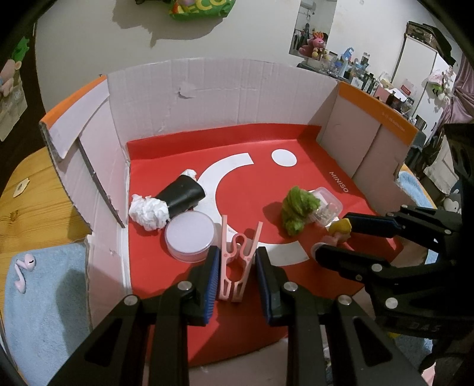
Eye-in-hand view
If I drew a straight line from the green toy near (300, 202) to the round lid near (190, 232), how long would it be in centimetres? 8.6
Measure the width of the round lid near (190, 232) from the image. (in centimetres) 3.7
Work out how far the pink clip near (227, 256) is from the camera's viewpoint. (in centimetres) 11.6
